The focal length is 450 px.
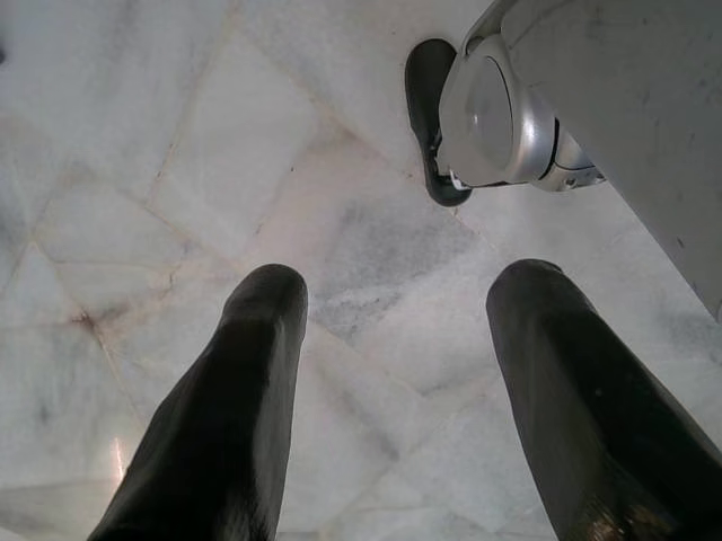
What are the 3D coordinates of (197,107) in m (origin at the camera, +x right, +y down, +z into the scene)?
(-0.205, -0.206, 0.560)

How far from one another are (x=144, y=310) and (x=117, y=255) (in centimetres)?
8.9

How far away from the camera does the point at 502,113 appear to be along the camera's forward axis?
23.6cm

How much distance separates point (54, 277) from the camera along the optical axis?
0.65 metres

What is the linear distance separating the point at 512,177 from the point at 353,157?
352mm

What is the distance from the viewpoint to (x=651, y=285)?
24.67 inches

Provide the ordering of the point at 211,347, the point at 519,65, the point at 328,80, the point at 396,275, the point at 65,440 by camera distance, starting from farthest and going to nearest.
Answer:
1. the point at 65,440
2. the point at 396,275
3. the point at 328,80
4. the point at 519,65
5. the point at 211,347

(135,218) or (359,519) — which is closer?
(135,218)

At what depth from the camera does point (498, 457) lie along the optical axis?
2.408 ft

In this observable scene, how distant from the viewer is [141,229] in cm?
61.9

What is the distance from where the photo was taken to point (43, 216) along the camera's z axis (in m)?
0.62

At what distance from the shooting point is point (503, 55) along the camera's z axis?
0.736 ft

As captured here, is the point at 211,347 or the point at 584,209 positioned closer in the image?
the point at 211,347

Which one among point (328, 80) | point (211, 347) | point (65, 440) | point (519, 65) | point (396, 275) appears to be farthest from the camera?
point (65, 440)

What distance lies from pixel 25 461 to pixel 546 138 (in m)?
0.97

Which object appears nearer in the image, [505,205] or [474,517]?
[505,205]

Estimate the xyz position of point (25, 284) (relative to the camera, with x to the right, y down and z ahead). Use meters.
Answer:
(-0.494, 0.016, 0.657)

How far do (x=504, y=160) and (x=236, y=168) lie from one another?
1.384 ft

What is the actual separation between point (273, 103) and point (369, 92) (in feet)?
0.39

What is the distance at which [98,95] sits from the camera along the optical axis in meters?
0.56

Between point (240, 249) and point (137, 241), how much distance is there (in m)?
0.14

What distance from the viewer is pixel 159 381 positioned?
707mm

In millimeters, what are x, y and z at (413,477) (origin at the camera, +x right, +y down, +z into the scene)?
(84, 340, 755)
